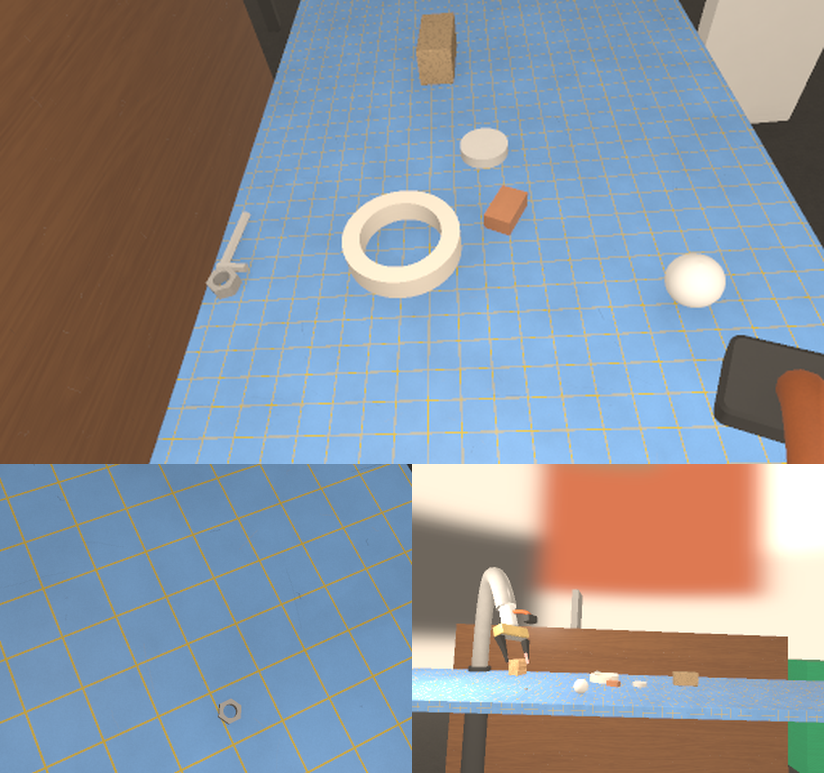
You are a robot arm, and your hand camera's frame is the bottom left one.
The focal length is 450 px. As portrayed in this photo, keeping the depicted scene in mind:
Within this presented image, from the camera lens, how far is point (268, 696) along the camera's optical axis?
20.4cm

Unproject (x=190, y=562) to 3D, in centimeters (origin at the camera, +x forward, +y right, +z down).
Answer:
(22.0, -0.8, -2.7)

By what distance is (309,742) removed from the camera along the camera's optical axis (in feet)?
0.653

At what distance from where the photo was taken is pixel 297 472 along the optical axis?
0.241 metres

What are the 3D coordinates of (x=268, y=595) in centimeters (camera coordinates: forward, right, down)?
(21.9, 3.1, -1.1)

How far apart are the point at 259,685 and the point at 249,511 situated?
9.0 centimetres

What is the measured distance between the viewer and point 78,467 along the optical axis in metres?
0.231

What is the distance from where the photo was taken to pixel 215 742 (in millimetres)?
196

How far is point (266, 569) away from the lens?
0.731 ft

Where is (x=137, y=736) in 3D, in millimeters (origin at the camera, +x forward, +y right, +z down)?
(194, -30, 51)

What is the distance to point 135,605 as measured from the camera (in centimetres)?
21.2

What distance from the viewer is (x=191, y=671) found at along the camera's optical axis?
0.671 feet

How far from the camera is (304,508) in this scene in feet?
0.770

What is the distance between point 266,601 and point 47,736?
0.379 ft

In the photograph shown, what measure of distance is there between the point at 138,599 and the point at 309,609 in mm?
83
